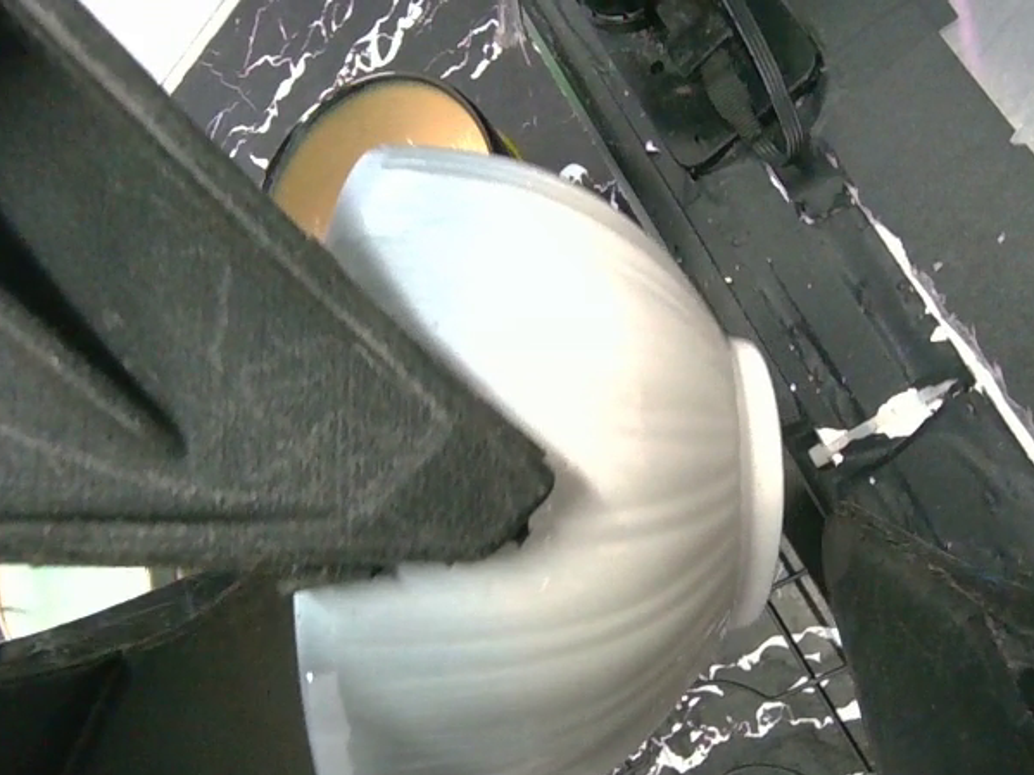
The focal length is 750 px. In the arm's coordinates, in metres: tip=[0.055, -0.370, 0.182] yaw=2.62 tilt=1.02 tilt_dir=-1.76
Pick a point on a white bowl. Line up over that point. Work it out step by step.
White bowl: at (496, 668)
Where the gripper would land: (601, 510)
Offset right in the picture ≈ 0.022 m, ignoring height (the point only appears left of the landing spot because of the viewpoint)
Offset up in the picture ≈ -0.014 m
Picture right, in the arm's axes = (cos(yaw), sin(yaw)) = (cos(2.62), sin(2.62)) = (-0.867, 0.498)
Picture up, in the arm's axes = (-sin(yaw), cos(yaw)) = (-0.498, -0.867)
Move = offset right · picture right + offset up · picture up = 0.022 · (-0.867, 0.498) + (-0.014) · (-0.498, -0.867) = (-0.012, 0.023) m
Goal = tip + move = (0.055, -0.370) + (-0.012, 0.023) = (0.043, -0.347) m
Length of the move = √((-0.012)² + 0.023²) = 0.026 m
Already lined up (within 0.02 m)? 0.026 ≥ 0.02, so no
